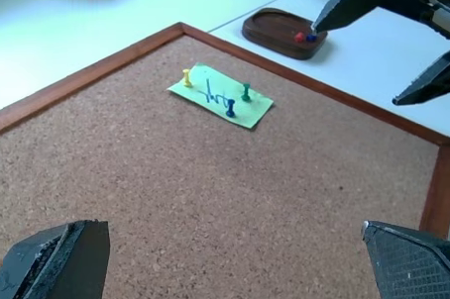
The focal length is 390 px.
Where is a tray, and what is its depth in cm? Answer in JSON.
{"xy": [278, 38], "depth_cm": 40.1}
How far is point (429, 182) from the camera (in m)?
0.293
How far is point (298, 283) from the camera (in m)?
0.212
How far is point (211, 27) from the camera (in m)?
0.422
